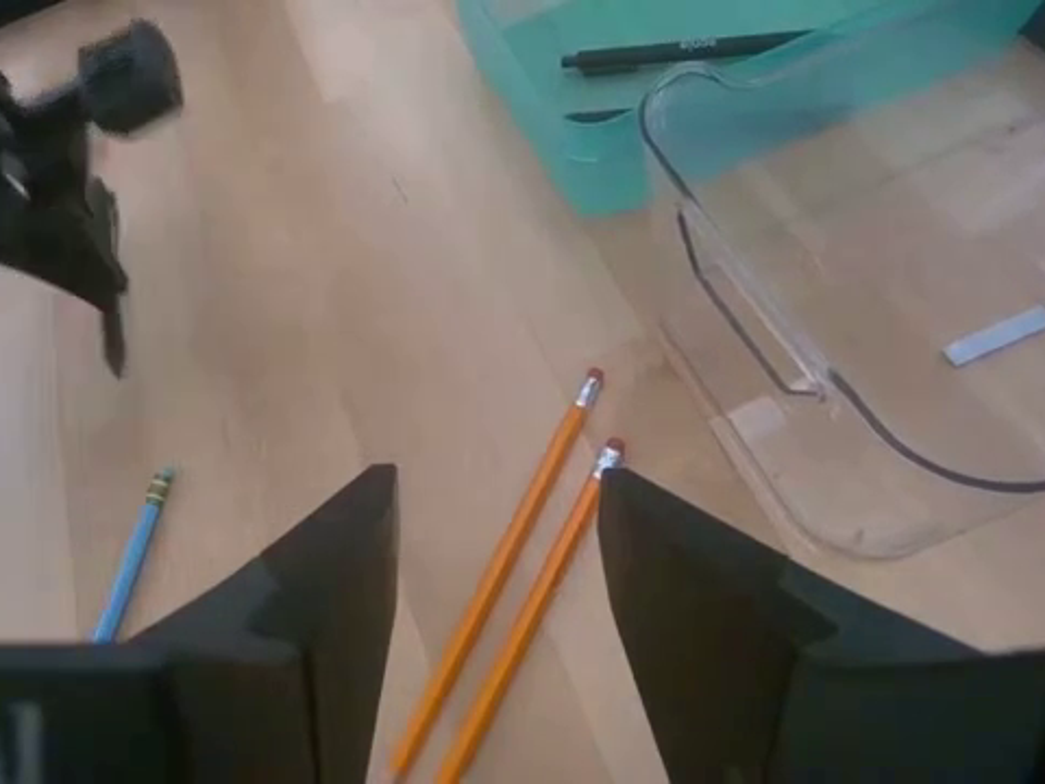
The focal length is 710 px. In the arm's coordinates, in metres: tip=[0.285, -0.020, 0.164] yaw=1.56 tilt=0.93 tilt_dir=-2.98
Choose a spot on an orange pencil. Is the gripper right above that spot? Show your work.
Orange pencil: pixel (569, 427)
Where the gripper would land: (576, 689)
Offset right in the image ~ 0.007 m
Offset up in the image ~ 0.101 m
Image right, in the arm's axes = (cos(yaw), sin(yaw)) = (cos(1.56), sin(1.56)) = (0.011, 1.000)
Image up, in the arm's axes = (-sin(yaw), cos(yaw)) = (-1.000, 0.011)
Move = offset right * image right + offset up * image up = 0.007 * (0.011, 1.000) + 0.101 * (-1.000, 0.011) = (-0.101, 0.008) m
New position = tip + move = (0.285, -0.020) + (-0.101, 0.008) = (0.184, -0.012) m
Distance to move = sqrt((-0.101)**2 + 0.008**2) = 0.101 m
Lined up (within 0.02 m)? 0.101 >= 0.02, so no
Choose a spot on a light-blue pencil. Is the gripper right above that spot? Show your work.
Light-blue pencil: pixel (133, 554)
Where the gripper would land: (576, 689)
Offset right in the image ~ -0.187 m
Offset up in the image ~ 0.059 m
Image right, in the arm's axes = (cos(yaw), sin(yaw)) = (cos(1.56), sin(1.56)) = (0.011, 1.000)
Image up, in the arm's axes = (-sin(yaw), cos(yaw)) = (-1.000, 0.011)
Move = offset right * image right + offset up * image up = -0.187 * (0.011, 1.000) + 0.059 * (-1.000, 0.011) = (-0.061, -0.186) m
New position = tip + move = (0.285, -0.020) + (-0.061, -0.186) = (0.224, -0.206) m
Distance to move = sqrt((-0.061)**2 + (-0.186)**2) = 0.196 m
Lined up (within 0.02 m)? 0.196 >= 0.02, so no
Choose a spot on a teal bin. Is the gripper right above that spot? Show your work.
Teal bin: pixel (536, 88)
Where the gripper would land: (576, 689)
Offset right in the image ~ 0.010 m (measured parallel to the ground, though from here the point appears left of the landing spot)
Offset up in the image ~ 0.253 m
Image right, in the arm's axes = (cos(yaw), sin(yaw)) = (cos(1.56), sin(1.56)) = (0.011, 1.000)
Image up, in the arm's axes = (-sin(yaw), cos(yaw)) = (-1.000, 0.011)
Move = offset right * image right + offset up * image up = 0.010 * (0.011, 1.000) + 0.253 * (-1.000, 0.011) = (-0.253, 0.013) m
New position = tip + move = (0.285, -0.020) + (-0.253, 0.013) = (0.032, -0.007) m
Distance to move = sqrt((-0.253)**2 + 0.013**2) = 0.253 m
Lined up (within 0.02 m)? 0.253 >= 0.02, so no
